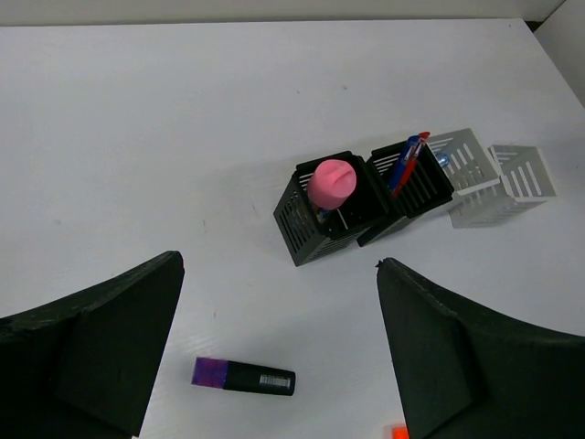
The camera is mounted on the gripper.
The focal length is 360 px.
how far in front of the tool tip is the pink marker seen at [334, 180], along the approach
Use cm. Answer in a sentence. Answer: Projected onto the approach axis, the distance from the fingertips to the pink marker seen at [334, 180] comes to 16.1 cm.
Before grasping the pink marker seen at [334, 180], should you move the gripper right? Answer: Yes
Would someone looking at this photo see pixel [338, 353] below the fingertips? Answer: Yes.
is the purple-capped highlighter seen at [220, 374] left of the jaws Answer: Yes
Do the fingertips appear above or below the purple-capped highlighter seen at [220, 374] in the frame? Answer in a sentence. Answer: The fingertips appear above the purple-capped highlighter seen at [220, 374] in the frame.
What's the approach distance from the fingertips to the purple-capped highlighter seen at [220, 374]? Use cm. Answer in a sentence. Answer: Moving straight along its axis, the tool tip reaches the level of the purple-capped highlighter seen at [220, 374] after 2.5 cm.
